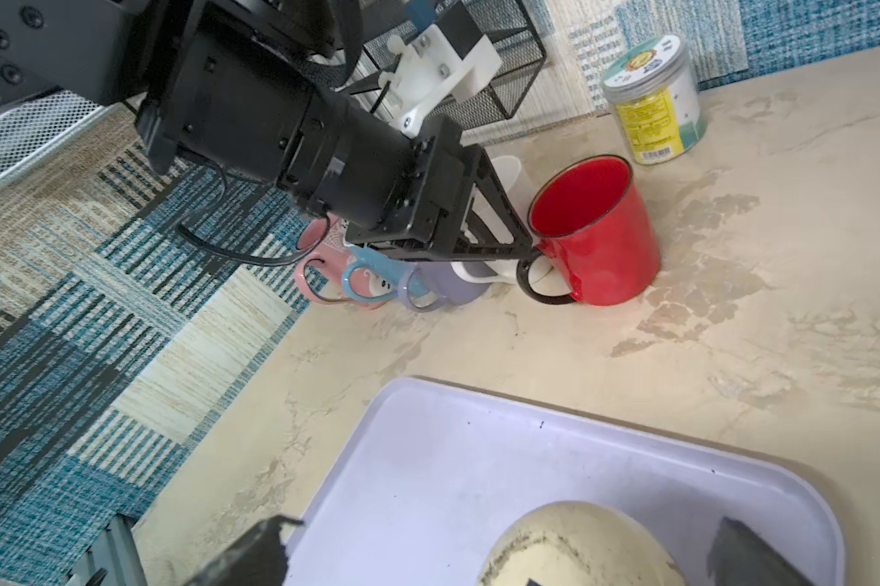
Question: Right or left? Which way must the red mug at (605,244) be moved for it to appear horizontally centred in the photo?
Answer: left

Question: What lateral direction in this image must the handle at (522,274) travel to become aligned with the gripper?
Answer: left

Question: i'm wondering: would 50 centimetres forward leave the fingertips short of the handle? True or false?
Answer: False

